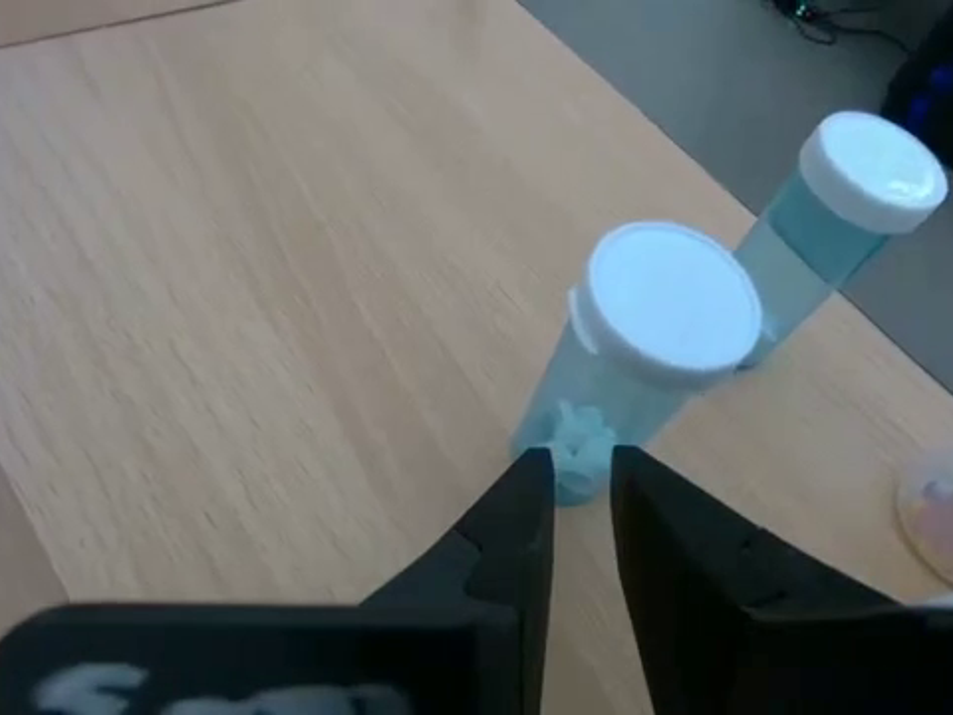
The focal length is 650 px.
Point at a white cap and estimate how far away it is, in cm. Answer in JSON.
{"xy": [874, 175], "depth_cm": 11.5}
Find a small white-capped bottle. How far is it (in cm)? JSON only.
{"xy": [662, 330], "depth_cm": 7.9}
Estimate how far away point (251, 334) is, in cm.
14.2
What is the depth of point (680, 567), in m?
0.07
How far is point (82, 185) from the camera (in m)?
0.15
